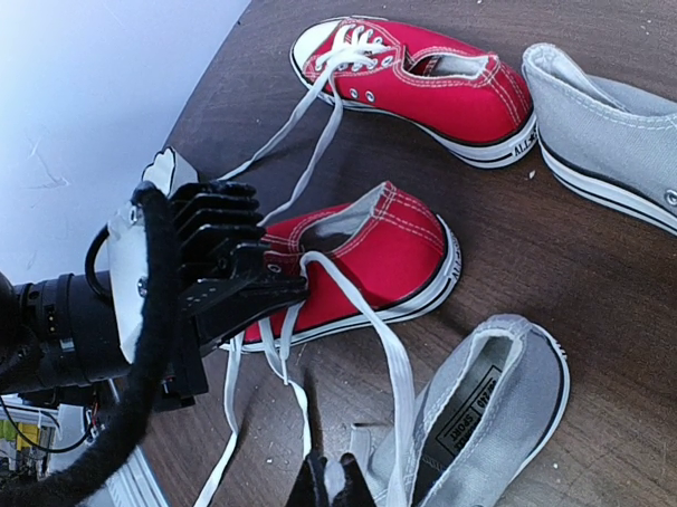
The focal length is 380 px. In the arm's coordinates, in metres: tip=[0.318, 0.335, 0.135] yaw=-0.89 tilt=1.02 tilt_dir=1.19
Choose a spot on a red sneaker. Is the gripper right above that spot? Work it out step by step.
Red sneaker: at (412, 73)
Spot straight below the gripper: (422, 451)
Gap right in the image ≈ 0.021 m (measured parallel to the ground, though from here the point appears left of the landing spot)
Gap up in the image ≈ 0.202 m
Image right, in the arm's axes = (cos(yaw), sin(yaw)) = (cos(-0.89), sin(-0.89)) = (0.629, -0.777)
Image up, in the arm's axes = (-sin(yaw), cos(yaw)) = (0.777, 0.629)
Move = gap right * image right + gap up * image up = 0.021 * (0.629, -0.777) + 0.202 * (0.777, 0.629) = (0.170, 0.111) m
Target = tip + move = (0.318, 0.335) + (0.170, 0.111) = (0.488, 0.446) m
Length of the move = sqrt(0.170^2 + 0.111^2) = 0.203 m
Lined up (within 0.02 m)? 0.203 >= 0.02, so no
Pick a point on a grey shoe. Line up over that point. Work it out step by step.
Grey shoe: at (608, 133)
Spot straight below the gripper: (422, 451)
Gap right in the image ≈ 0.103 m
Gap up in the image ≈ 0.110 m
Image right, in the arm's axes = (cos(yaw), sin(yaw)) = (cos(-0.89), sin(-0.89)) = (0.629, -0.777)
Image up, in the arm's axes = (-sin(yaw), cos(yaw)) = (0.777, 0.629)
Move = gap right * image right + gap up * image up = 0.103 * (0.629, -0.777) + 0.110 * (0.777, 0.629) = (0.150, -0.011) m
Target = tip + move = (0.318, 0.335) + (0.150, -0.011) = (0.468, 0.324) m
Length of the move = sqrt(0.150^2 + (-0.011)^2) = 0.150 m
Already lined up (within 0.02 m)? 0.150 >= 0.02, so no
